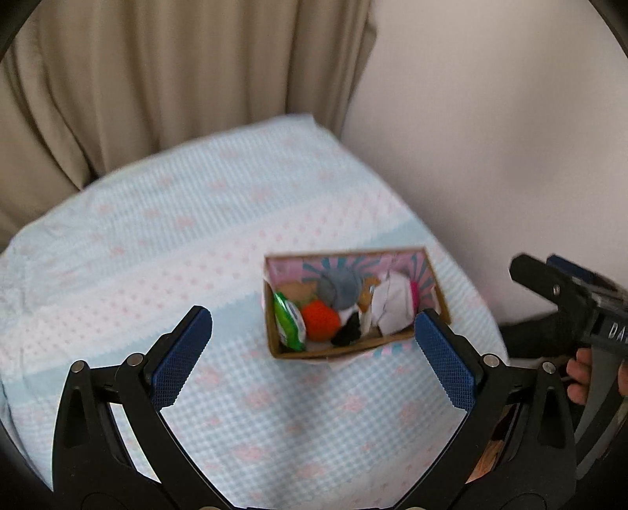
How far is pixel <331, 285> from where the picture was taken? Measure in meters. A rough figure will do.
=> It's roughly 0.42 meters from the lens.
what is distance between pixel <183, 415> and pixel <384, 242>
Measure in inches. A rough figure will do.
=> About 23 inches.
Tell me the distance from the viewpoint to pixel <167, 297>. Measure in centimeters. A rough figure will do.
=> Maybe 43 centimeters.
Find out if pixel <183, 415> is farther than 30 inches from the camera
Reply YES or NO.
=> NO
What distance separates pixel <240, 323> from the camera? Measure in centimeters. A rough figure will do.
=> 43 centimeters from the camera.
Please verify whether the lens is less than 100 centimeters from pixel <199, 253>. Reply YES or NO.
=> YES
